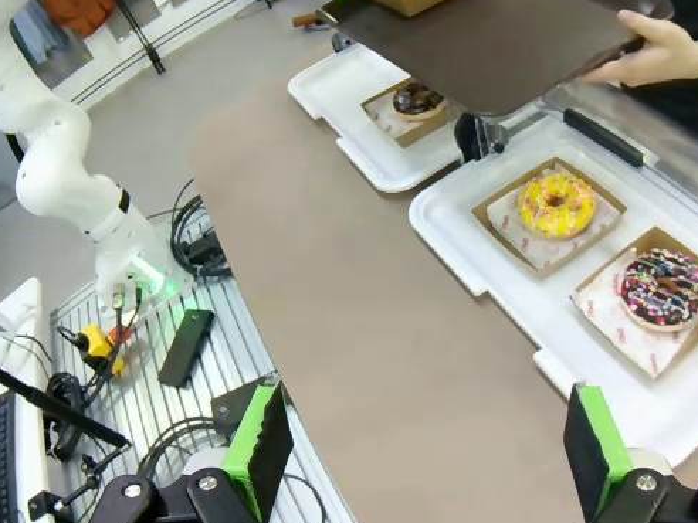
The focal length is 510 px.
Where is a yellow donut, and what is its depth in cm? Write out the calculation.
Location: (556, 206)
Opposite edges: (518, 205), (595, 205)
Apparent size = 595 − 518 = 77 px
Actual size ≈ 9.4 cm
Depth = focal length × actual size ÷ apparent size = 510 × 9.4 ÷ 77 = 62.3 cm
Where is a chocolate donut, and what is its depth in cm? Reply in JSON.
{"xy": [663, 287], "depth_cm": 48.3}
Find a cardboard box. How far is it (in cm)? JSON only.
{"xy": [480, 210], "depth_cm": 63.7}
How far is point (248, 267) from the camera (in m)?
0.725
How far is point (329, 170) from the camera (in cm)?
80.7
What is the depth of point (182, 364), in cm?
81.5
